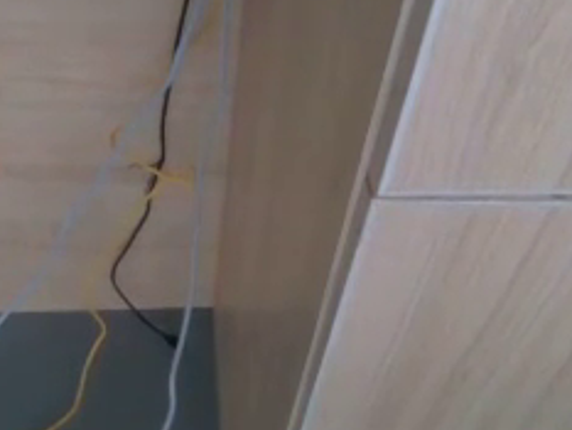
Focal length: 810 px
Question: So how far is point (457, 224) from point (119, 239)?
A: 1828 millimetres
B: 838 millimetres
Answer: B

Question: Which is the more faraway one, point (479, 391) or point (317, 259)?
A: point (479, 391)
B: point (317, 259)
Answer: A

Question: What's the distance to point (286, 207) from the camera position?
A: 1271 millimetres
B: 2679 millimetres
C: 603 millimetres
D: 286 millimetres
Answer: C

